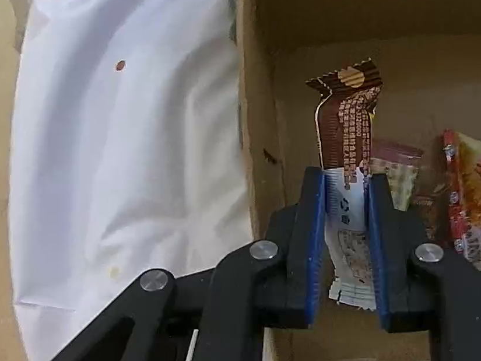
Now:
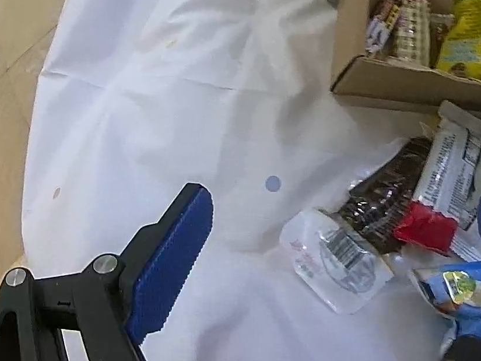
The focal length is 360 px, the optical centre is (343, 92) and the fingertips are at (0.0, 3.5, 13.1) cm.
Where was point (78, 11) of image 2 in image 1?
[22, 238]
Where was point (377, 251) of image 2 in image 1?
out of view
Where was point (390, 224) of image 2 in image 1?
out of view
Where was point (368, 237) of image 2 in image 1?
out of view
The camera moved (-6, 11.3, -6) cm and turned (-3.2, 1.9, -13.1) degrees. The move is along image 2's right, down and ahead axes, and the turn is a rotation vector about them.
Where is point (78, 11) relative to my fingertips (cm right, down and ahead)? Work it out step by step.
Same point in image 1: (22, 238)
Lens distortion: too large to triangulate
Depth by eye ≈ 23.6 cm
Right of the camera ≈ -22.3 cm
Down from the camera ≈ -6.7 cm
From the fingertips = (right, down, depth) - fingertips = (-22.3, -6.7, 23.6) - (0.0, 3.5, 13.1) = (-22.3, -10.2, 10.5) cm
Would the fingertips close on that exact spot? no
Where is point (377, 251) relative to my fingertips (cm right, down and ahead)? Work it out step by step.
Same point in image 1: out of view, so can't triangulate
Depth by eye ≈ 20.6 cm
Right of the camera ≈ 2.1 cm
Down from the camera ≈ 9.8 cm
From the fingertips = (right, down, depth) - fingertips = (2.1, 9.8, 20.6) - (0.0, 3.5, 13.1) = (2.1, 6.3, 7.5) cm
Would the fingertips close on that exact spot? no
